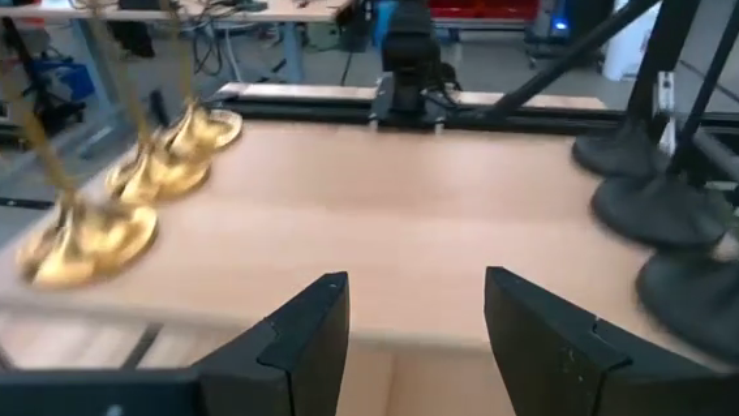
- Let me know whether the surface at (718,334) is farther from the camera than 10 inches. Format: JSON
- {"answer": false}
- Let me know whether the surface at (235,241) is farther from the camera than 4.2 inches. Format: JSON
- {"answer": true}
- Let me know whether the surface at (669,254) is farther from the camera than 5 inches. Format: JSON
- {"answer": true}
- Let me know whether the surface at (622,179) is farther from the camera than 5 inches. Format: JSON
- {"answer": true}
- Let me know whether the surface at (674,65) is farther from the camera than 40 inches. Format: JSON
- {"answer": false}
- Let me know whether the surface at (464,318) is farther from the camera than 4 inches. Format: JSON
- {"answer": true}
